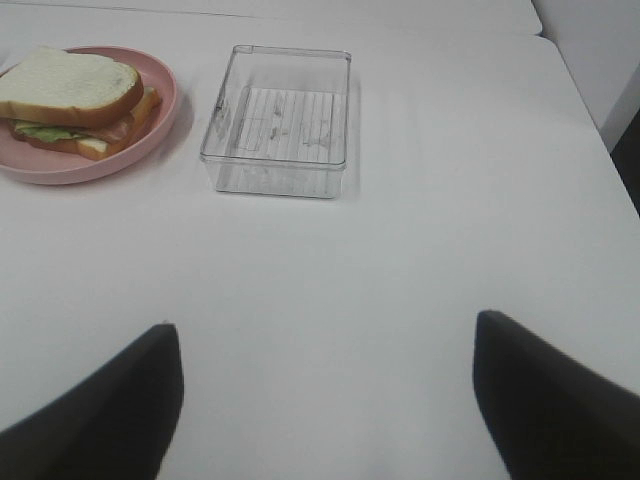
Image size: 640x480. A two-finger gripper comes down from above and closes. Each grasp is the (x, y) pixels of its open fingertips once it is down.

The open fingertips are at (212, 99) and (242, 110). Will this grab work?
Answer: Yes

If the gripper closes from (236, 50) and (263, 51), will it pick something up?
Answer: No

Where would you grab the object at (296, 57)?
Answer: [[204, 109], [246, 114]]

